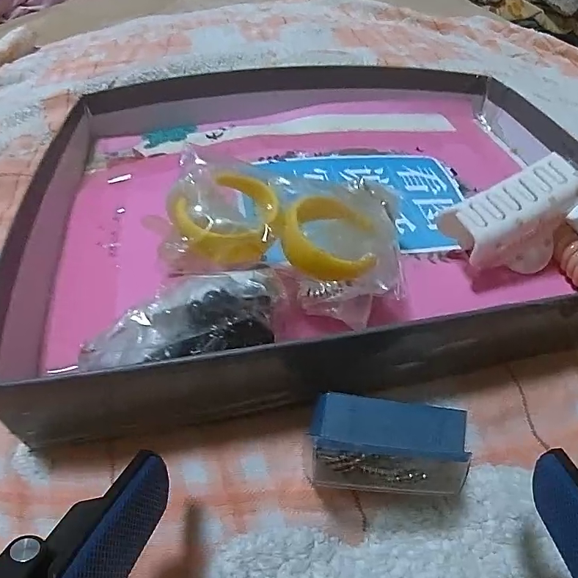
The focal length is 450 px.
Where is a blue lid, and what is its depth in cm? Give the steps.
Location: (346, 423)
Opposite edges: (313, 419), (465, 434)
Size in the image = sqrt((465 - 313)^2 + (434 - 419)^2) = 153 px
Actual size ≈ 4.3 cm
Depth = focal length * actual size / size in the image = 450 * 4.3 / 153 = 12.6 cm
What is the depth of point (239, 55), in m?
0.38
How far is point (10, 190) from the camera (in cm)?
21.0
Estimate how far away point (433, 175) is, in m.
0.25
